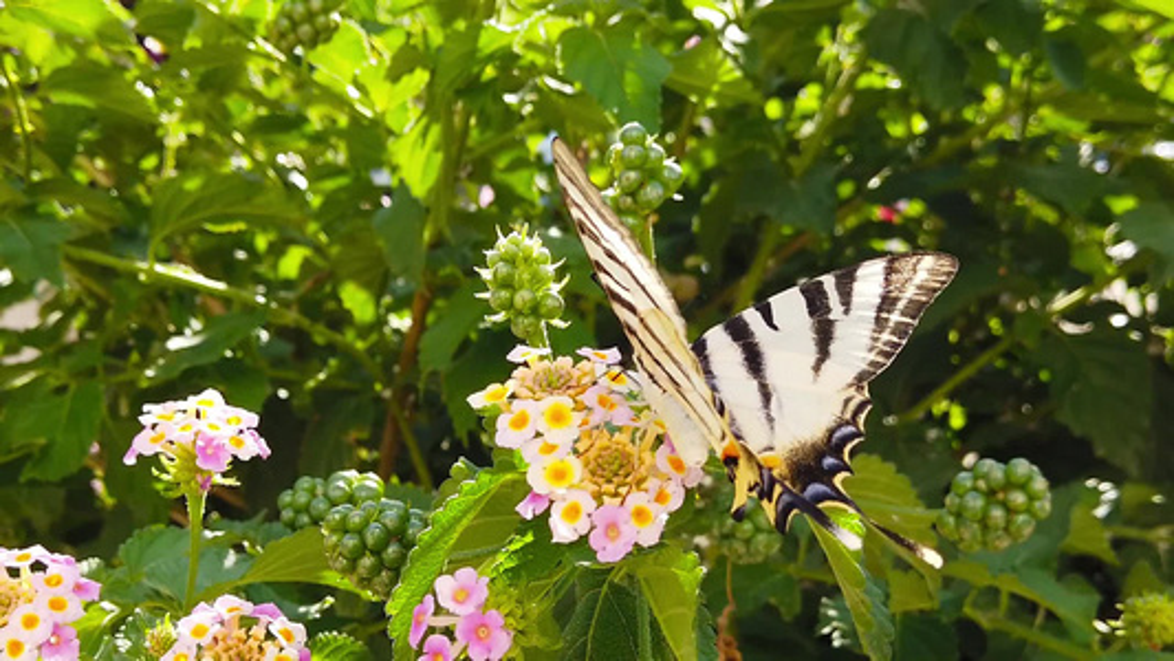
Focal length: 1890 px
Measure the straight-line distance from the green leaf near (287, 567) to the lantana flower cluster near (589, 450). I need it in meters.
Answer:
Approximately 0.065 meters.
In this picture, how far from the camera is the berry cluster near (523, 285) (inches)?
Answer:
Approximately 10.2 inches.
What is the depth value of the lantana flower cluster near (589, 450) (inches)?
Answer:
Approximately 9.8 inches.
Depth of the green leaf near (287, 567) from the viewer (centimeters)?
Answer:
Approximately 28.9 centimeters.
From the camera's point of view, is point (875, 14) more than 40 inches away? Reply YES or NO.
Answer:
NO.
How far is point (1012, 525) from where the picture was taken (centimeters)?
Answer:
Approximately 27.5 centimeters.
